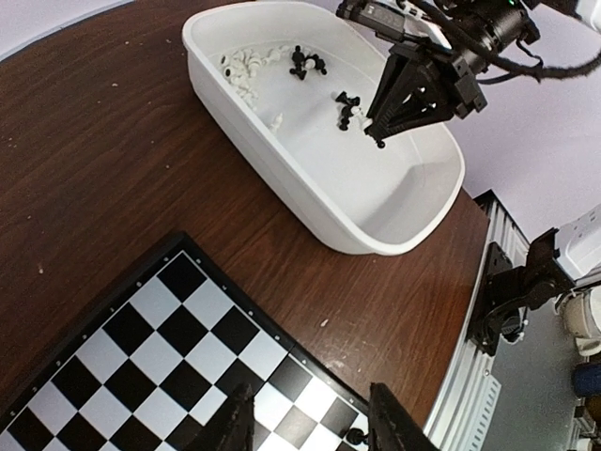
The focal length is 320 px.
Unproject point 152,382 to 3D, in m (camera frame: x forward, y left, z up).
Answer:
(0.205, 0.120, -0.114)

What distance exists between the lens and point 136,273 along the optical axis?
0.230 metres

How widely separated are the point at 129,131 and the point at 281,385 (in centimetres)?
29.2

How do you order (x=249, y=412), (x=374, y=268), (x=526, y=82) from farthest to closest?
(x=526, y=82) → (x=374, y=268) → (x=249, y=412)

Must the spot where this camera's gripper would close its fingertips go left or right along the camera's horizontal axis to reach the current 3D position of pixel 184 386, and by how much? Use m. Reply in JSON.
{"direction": "left", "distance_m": 0.098}

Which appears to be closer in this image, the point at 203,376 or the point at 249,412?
the point at 249,412

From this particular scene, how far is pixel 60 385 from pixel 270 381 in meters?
0.174

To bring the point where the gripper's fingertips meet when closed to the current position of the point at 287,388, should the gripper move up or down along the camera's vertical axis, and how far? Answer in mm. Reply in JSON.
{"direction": "down", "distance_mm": 79}

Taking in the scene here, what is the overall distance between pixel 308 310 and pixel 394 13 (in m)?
0.276

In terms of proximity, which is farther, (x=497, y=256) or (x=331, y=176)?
(x=497, y=256)

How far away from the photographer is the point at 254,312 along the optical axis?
26.4cm

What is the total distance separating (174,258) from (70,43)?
0.339m

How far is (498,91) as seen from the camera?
0.424m

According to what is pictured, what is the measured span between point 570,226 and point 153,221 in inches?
19.00

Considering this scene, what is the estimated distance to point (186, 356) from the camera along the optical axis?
0.224 m

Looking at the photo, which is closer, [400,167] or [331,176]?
[331,176]

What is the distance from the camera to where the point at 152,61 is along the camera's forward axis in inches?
12.91

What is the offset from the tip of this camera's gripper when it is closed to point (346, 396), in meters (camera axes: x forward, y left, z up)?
(0.176, -0.034, -0.100)

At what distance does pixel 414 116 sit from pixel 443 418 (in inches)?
13.82

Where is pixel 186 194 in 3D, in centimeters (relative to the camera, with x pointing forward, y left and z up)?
(29.1, 11.9, 3.9)

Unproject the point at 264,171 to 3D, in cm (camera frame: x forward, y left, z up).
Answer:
(30.6, 4.4, 6.2)

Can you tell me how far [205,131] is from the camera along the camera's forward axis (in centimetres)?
32.5

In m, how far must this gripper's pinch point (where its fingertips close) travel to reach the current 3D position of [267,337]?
0.175

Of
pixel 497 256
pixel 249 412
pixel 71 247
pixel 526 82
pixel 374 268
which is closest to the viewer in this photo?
pixel 249 412

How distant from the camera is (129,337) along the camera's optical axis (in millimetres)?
209

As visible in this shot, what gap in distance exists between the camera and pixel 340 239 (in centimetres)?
28.5

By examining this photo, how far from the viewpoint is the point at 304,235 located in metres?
0.333
